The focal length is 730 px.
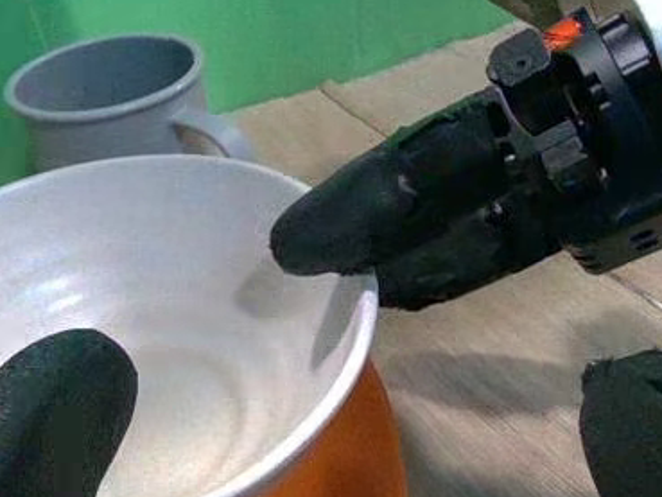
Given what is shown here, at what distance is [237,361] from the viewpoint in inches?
9.24

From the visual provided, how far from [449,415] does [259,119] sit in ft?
0.835

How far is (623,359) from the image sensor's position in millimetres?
92

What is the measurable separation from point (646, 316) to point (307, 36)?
0.270 m

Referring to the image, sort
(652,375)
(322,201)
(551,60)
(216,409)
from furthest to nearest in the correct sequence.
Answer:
(216,409) > (322,201) > (551,60) > (652,375)

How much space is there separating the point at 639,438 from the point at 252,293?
0.164 meters

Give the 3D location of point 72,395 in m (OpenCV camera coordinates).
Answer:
(-0.029, 0.016, 0.078)

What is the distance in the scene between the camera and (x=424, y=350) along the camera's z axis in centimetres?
27.3

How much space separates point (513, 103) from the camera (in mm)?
164

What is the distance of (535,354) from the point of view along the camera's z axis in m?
0.270

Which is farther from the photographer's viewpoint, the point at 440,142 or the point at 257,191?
the point at 257,191

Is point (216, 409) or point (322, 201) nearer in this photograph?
point (322, 201)

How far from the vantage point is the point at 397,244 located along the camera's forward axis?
0.186 m

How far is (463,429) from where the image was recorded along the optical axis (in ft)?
0.796

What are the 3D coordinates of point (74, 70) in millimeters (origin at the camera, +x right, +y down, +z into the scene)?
(-117, -81, 337)

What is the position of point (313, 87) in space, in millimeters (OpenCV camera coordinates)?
(-12, -102, 479)

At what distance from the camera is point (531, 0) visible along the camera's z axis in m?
0.201

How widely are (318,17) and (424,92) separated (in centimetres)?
7.9

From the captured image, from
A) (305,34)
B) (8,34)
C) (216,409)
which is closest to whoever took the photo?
(216,409)

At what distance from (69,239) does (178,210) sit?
0.039 m

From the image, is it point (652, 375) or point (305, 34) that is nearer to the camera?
point (652, 375)

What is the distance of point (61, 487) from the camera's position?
0.073 metres

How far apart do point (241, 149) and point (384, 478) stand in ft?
0.417
